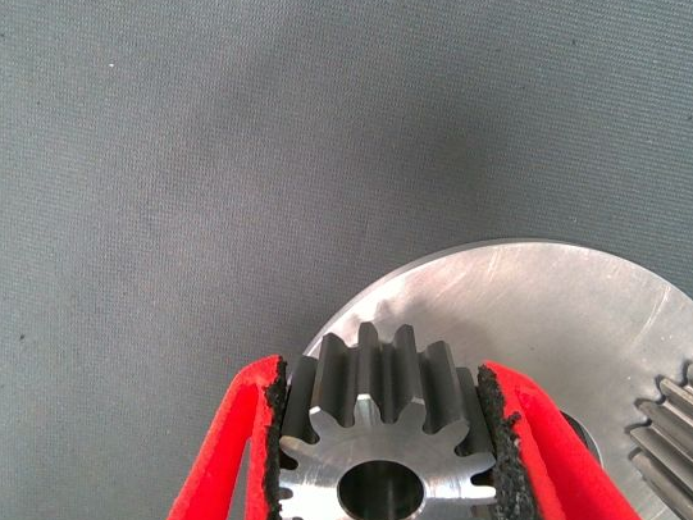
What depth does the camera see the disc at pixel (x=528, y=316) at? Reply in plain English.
Its depth is about 12.7cm.
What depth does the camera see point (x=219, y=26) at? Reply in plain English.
Its depth is about 11.5cm.
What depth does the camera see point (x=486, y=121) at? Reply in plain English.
Its depth is about 12.1cm.
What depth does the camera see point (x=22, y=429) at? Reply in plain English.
Its depth is about 13.6cm.
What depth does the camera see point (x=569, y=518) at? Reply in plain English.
Its depth is about 7.0cm.
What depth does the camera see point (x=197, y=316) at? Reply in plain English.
Its depth is about 13.0cm.
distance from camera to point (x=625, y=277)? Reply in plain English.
Around 12.6cm.
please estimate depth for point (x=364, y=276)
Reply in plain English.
Its depth is about 12.9cm.
